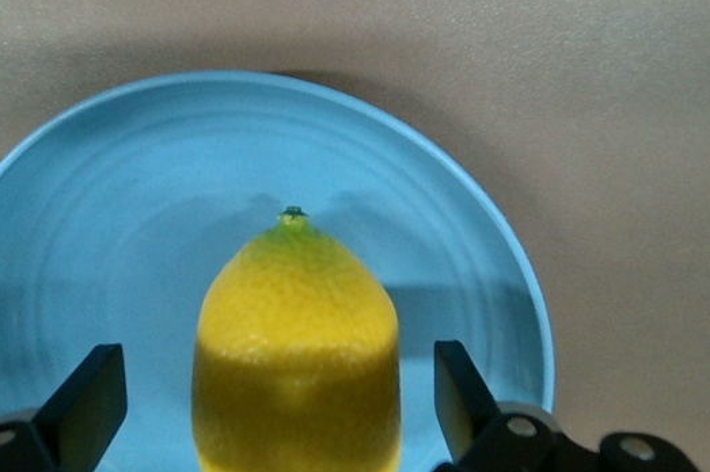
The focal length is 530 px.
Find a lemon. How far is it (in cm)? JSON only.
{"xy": [295, 379], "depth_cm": 12.7}
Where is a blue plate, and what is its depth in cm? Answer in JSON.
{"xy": [92, 240], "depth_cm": 18.3}
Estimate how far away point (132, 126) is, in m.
0.166
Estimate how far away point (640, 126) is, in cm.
16.7
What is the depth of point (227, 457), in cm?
13.0
